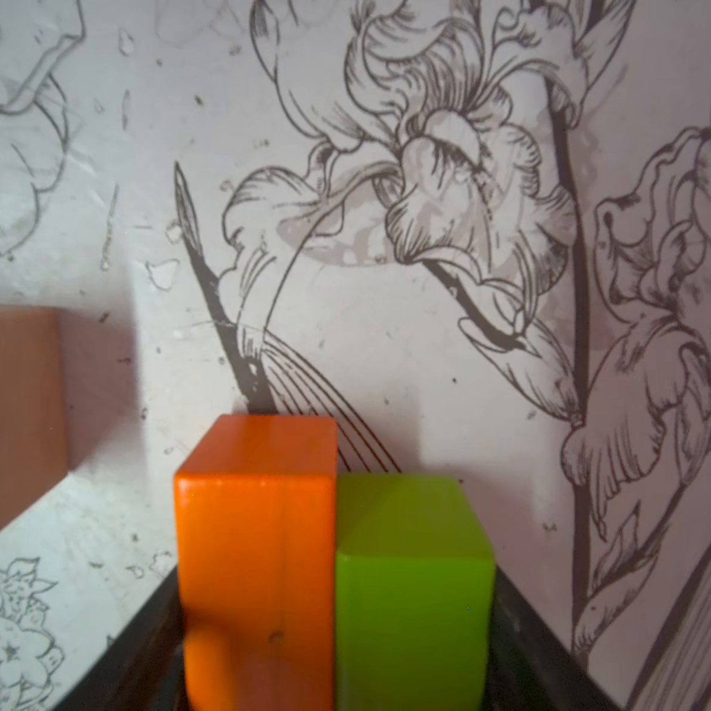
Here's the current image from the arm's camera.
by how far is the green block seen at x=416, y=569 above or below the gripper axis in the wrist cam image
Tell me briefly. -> Shift 1.8 centimetres up to line up.
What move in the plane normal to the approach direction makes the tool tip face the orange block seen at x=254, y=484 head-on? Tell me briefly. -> Move 1.5 centimetres left and 3.4 centimetres up.
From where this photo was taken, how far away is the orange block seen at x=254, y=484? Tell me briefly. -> Estimated at 7.3 centimetres.
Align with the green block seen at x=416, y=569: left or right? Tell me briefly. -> Right, I think.
